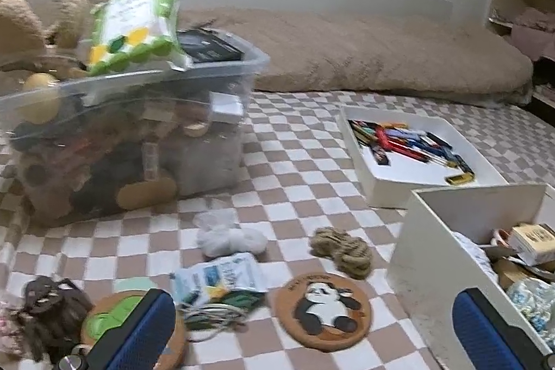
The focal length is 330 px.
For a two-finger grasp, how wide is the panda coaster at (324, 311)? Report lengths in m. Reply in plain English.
The width across the panda coaster at (324, 311) works out to 0.096 metres.
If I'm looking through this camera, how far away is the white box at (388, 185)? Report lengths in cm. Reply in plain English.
From the viewpoint of this photo, the white box at (388, 185) is 47.5 centimetres away.
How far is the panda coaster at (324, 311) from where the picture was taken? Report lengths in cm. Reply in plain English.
The panda coaster at (324, 311) is at a depth of 31.2 centimetres.
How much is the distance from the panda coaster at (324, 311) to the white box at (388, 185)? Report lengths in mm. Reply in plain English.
The vector from the panda coaster at (324, 311) to the white box at (388, 185) has a length of 229 millimetres.
